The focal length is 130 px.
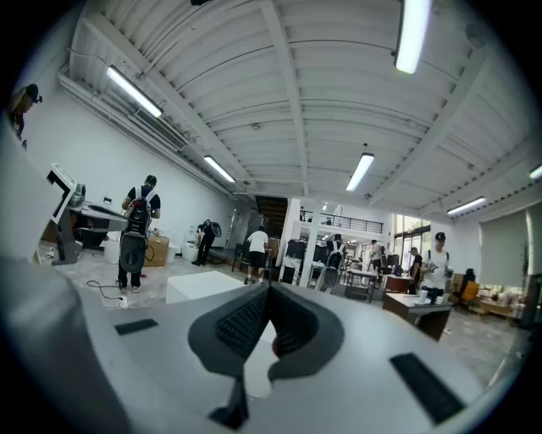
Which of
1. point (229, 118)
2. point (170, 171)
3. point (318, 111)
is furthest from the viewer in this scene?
point (170, 171)

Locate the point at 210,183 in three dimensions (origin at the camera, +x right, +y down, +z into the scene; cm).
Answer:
(-190.5, -115.0, 375.7)

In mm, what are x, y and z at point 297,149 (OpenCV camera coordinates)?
(501, -1318, 2207)

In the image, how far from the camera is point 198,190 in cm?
387.7

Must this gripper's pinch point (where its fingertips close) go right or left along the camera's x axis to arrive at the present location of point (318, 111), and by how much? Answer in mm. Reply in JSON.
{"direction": "right", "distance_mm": 626}

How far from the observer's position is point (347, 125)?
140.1 centimetres

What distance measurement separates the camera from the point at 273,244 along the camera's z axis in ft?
12.95

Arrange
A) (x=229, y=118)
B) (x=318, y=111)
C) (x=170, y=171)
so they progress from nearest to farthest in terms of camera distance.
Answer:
(x=318, y=111)
(x=229, y=118)
(x=170, y=171)

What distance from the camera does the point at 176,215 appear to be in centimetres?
325.7

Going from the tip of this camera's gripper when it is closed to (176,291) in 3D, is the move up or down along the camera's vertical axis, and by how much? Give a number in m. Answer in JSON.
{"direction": "down", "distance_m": 0.530}

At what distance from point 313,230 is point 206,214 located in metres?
3.67

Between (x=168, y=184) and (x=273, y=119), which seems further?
(x=168, y=184)

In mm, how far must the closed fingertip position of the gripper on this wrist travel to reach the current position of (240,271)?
4172

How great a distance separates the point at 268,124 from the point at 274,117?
6.81 inches

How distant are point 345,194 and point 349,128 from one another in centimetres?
233.5

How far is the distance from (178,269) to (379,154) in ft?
15.06

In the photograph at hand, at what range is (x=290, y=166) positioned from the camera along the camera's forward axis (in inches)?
111.51

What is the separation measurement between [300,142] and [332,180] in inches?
61.59

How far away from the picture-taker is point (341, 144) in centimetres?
177.5

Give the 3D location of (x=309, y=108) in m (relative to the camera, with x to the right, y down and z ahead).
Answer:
(0.505, -1.453, 1.338)

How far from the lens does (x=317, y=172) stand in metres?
2.79

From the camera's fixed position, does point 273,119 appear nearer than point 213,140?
Yes

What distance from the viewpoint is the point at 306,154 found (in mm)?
2288

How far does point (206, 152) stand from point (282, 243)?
133.33 inches

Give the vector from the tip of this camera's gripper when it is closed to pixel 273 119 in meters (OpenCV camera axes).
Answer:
(0.040, -1.564, 1.550)

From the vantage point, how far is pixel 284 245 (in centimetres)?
422.6
